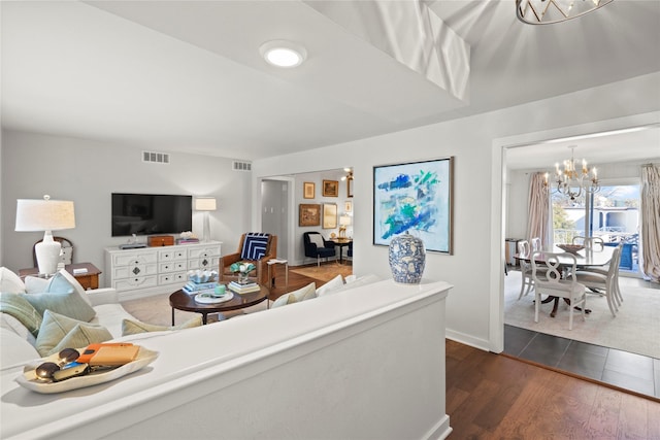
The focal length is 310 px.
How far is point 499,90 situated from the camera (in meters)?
2.54

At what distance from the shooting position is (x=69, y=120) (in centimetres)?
353

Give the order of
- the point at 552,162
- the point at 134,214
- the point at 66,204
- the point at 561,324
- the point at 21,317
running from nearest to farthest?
the point at 21,317
the point at 66,204
the point at 561,324
the point at 134,214
the point at 552,162

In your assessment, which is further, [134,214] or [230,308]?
[134,214]

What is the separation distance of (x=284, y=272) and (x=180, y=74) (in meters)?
4.95

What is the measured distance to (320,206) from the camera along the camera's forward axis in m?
7.98

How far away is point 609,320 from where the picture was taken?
150 inches

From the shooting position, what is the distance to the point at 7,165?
4043mm

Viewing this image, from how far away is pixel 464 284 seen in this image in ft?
10.9

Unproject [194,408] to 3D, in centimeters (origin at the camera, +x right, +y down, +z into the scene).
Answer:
(-37, 52, 86)

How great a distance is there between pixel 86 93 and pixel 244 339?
2.87 metres

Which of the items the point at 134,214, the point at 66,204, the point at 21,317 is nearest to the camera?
the point at 21,317

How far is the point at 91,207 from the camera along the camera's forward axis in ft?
15.3

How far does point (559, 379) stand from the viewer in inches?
102

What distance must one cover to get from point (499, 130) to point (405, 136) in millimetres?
1093

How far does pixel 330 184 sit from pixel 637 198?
6505 mm

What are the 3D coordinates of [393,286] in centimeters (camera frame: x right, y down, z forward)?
(36, 38, 178)

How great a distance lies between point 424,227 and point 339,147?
71.8 inches

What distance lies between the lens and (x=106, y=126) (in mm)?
3775

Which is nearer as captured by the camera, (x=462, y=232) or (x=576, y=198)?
(x=462, y=232)

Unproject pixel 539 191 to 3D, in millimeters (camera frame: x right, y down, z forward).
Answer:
(4954, -682, 7363)

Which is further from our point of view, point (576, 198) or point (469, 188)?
point (576, 198)

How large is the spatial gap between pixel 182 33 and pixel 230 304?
2375 millimetres
